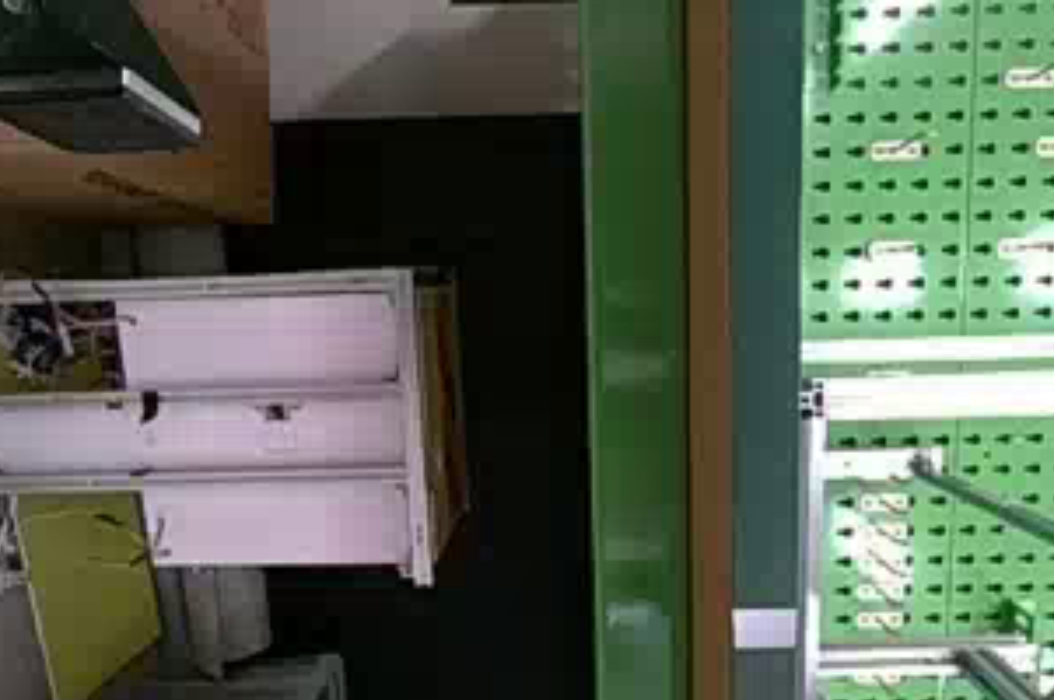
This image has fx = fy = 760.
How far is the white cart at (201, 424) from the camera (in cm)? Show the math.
Actual size ≈ 33.1 cm
Endpoints: (201, 281), (201, 565)
Apparent size = 565 - 281 = 284 px
Distance = focal length × actual size / apparent size = 760 × 33.1 / 284 = 88.6 cm
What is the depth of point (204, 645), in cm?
116.7
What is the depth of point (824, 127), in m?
1.13
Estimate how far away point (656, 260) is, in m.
0.44
